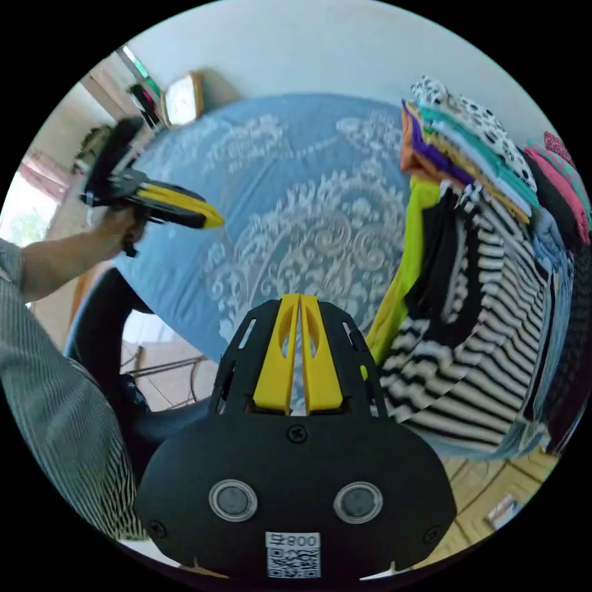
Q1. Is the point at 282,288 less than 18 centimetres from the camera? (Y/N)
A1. N

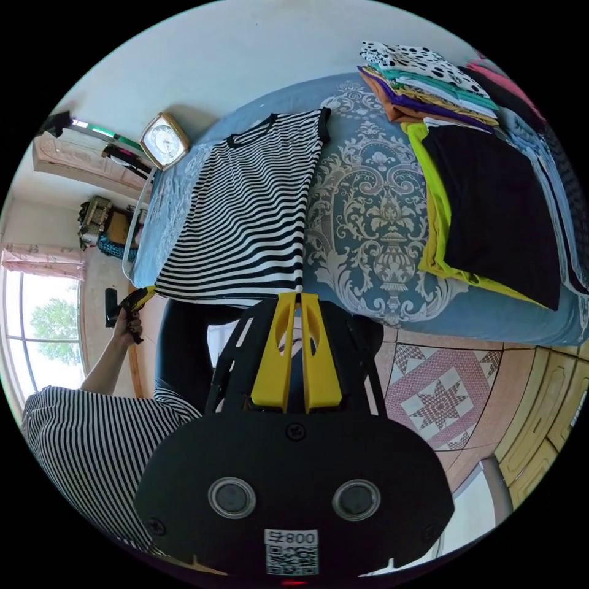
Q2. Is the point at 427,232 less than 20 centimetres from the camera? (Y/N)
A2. N

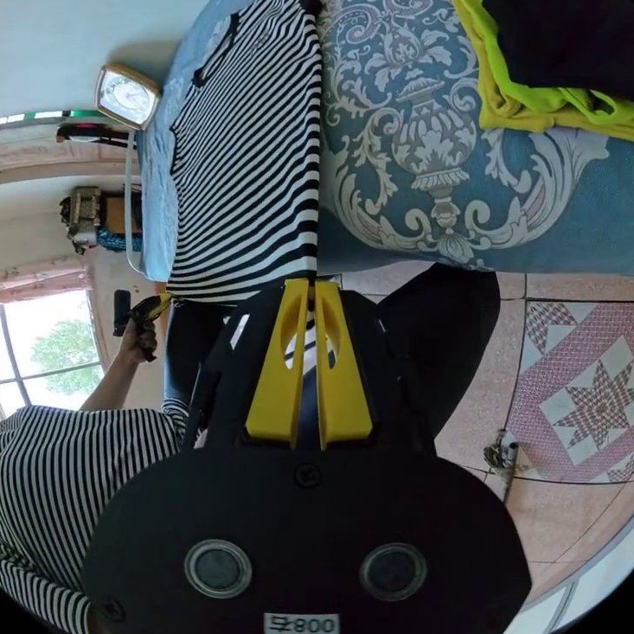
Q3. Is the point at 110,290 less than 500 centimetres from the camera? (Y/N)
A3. Y

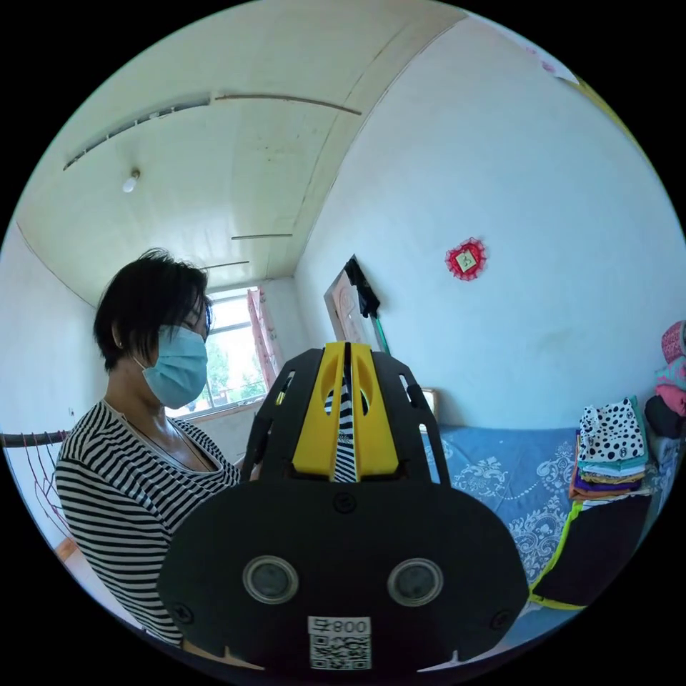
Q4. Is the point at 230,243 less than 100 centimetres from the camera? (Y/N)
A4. N

